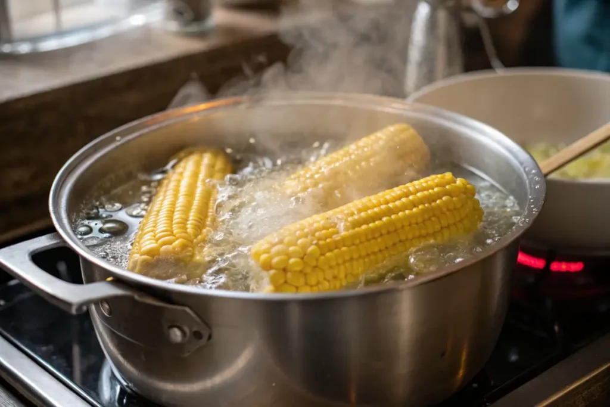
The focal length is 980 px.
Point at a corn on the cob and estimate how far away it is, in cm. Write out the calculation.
Pixel: (366, 233)
Edges: (263, 270), (474, 195)
Size in the image = sqrt((474 - 263)^2 + (270 - 195)^2) = 224 px
Physical size: about 13.5 cm
Distance from the camera = focal length * physical size / size in the image = 980 * 13.5 / 224 = 59.1 cm
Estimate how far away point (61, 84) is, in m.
0.808
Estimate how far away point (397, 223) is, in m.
0.599
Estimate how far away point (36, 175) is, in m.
0.816
